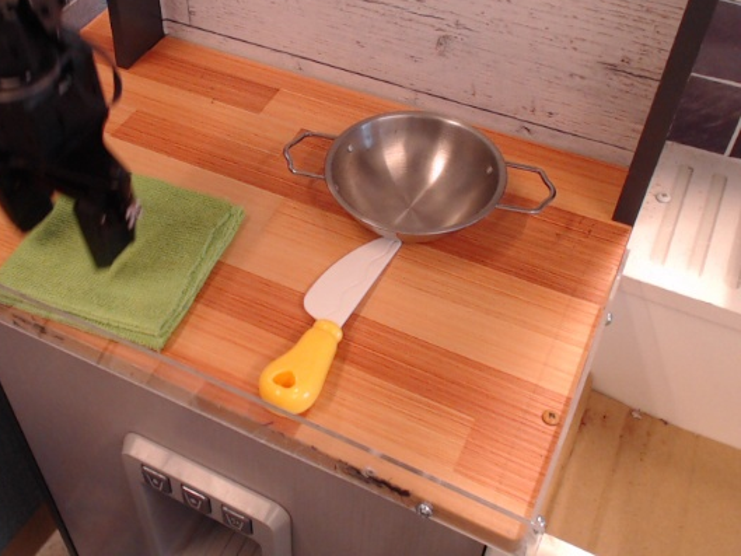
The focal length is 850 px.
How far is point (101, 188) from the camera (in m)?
0.401
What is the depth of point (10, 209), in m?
0.445
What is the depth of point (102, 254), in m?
0.424
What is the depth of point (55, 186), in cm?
42.2
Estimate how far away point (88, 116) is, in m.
0.412
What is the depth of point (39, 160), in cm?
39.8
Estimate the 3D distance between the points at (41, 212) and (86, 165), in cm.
8.3
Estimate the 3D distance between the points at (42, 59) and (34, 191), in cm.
10.1
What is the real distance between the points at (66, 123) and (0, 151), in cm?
5.2
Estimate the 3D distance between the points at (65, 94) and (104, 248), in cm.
7.8
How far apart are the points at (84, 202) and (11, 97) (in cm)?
6.1
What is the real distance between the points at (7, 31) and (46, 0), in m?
0.023
